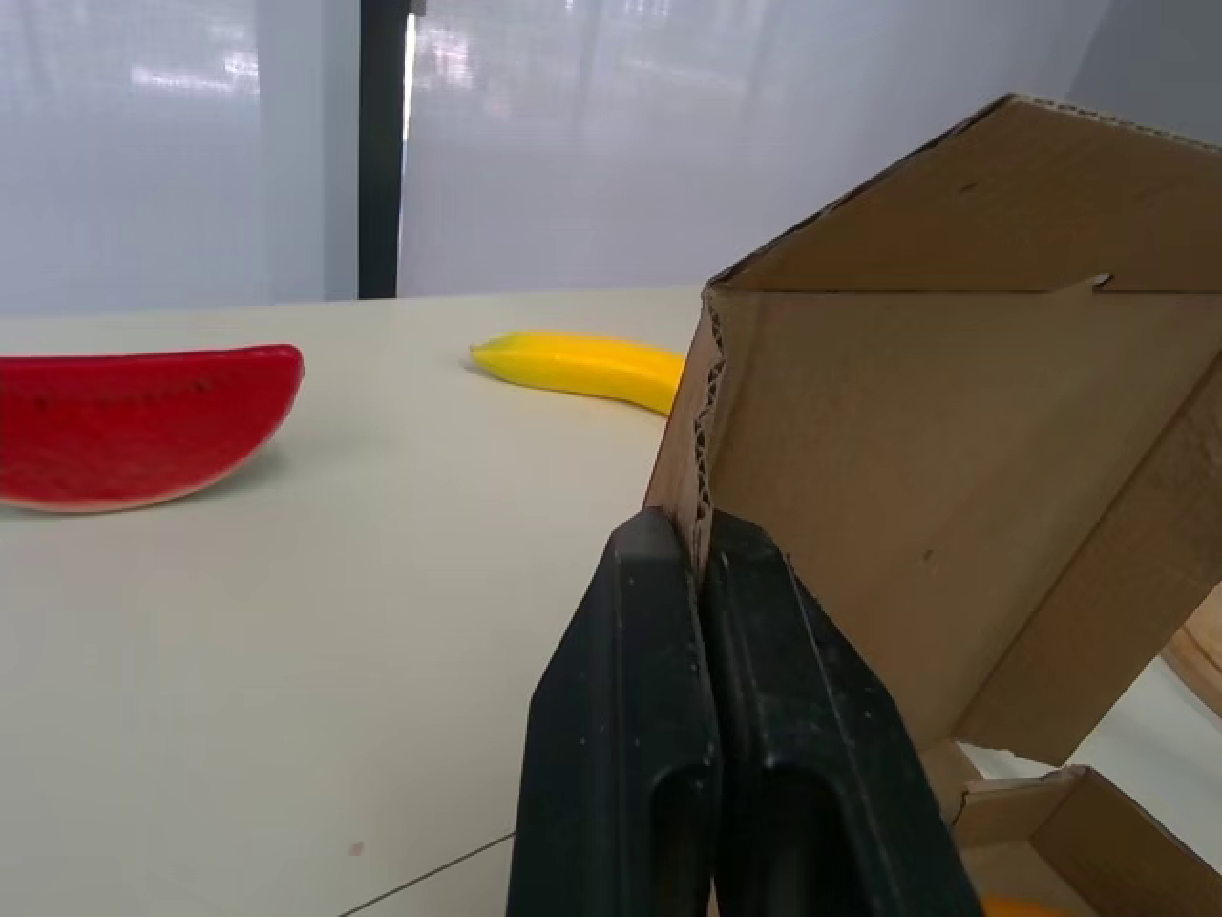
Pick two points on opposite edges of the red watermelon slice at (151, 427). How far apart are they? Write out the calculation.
Actual span ≈ 6.2 cm
Edges: (148, 353), (154, 502)
Span in pixels = √((154 - 148)² + (502 - 353)²) = 149 px
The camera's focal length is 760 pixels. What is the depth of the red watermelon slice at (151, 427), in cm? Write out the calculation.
Distance = focal length · actual span / span in pixels = 760 · 6.2 / 149 = 31.6 cm
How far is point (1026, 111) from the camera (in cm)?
6.5
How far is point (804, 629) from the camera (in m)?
0.07
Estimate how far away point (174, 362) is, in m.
0.29
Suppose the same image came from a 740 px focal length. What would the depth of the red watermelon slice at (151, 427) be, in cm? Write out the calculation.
Distance = focal length · actual span / span in pixels = 740 · 6.2 / 149 = 30.8 cm
